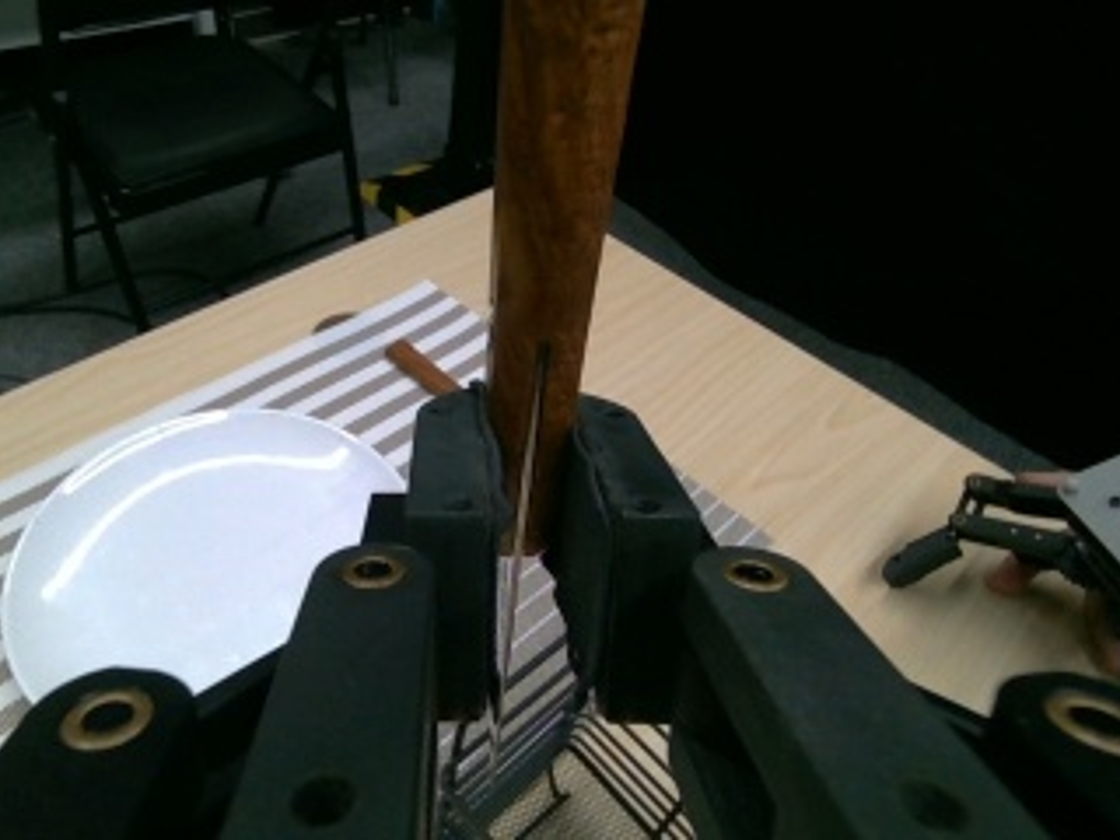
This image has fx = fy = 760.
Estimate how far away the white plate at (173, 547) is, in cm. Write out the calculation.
Real span ≈ 19.4 cm
Edges: (7, 658), (362, 446)
Span in the image = √((362 − 7)² + (658 − 446)²) = 413 px
Distance = focal length × real span / span in the image = 760 × 19.4 / 413 = 35.7 cm
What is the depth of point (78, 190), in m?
1.661
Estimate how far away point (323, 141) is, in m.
1.198
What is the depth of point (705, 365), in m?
0.520
